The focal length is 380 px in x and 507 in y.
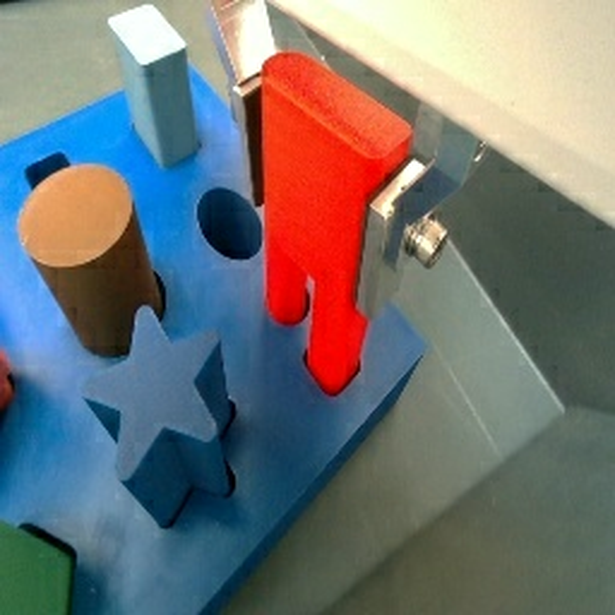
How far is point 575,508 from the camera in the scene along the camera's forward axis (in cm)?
17.3

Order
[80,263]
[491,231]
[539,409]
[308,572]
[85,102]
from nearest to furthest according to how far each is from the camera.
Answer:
[80,263] → [308,572] → [539,409] → [491,231] → [85,102]

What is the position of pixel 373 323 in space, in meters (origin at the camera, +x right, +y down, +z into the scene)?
(0.039, 0.006, 0.199)

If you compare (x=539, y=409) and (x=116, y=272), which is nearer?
(x=116, y=272)

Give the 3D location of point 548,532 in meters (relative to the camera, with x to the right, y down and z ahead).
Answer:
(0.112, 0.076, 0.167)

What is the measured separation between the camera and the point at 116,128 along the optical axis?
233 millimetres

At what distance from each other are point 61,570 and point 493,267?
26.9cm

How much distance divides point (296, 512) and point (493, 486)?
109 millimetres

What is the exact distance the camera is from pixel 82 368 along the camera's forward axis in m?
0.16

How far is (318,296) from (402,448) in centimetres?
10.6

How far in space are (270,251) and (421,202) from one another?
7.8 centimetres

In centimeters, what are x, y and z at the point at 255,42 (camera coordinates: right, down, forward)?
(-1.5, -6.9, 12.9)

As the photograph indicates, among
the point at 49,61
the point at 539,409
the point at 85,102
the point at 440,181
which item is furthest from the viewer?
the point at 49,61

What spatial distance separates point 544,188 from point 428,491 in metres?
0.15

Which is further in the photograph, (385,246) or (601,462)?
(601,462)

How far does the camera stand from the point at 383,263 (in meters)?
0.11

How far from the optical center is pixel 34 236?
133mm

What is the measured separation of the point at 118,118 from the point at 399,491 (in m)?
0.24

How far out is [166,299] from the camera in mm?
184

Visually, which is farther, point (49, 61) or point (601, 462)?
point (49, 61)

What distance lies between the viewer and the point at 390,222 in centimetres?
10.3

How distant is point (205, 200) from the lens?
22.0 cm

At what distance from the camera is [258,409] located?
0.17 metres
